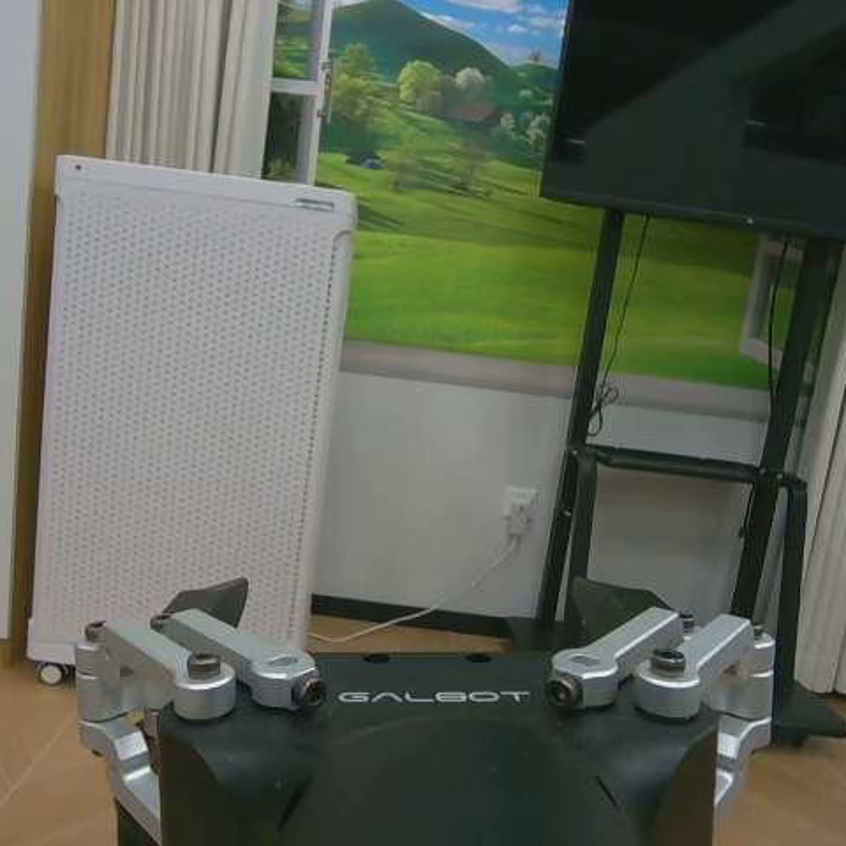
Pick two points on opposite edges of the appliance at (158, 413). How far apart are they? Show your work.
Actual span: about 55.1 cm
Endpoints: (46, 407), (331, 423)
Apparent span = sqrt((331 - 46)^2 + (423 - 407)^2) = 285 px
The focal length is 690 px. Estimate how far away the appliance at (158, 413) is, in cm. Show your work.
Distance = focal length * actual span / apparent span = 690 * 55.1 / 285 = 133.4 cm
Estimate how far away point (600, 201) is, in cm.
151.9
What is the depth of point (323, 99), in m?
1.731
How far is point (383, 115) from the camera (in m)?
1.735
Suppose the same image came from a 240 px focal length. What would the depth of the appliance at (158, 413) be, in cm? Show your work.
Distance = focal length * actual span / apparent span = 240 * 55.1 / 285 = 46.4 cm
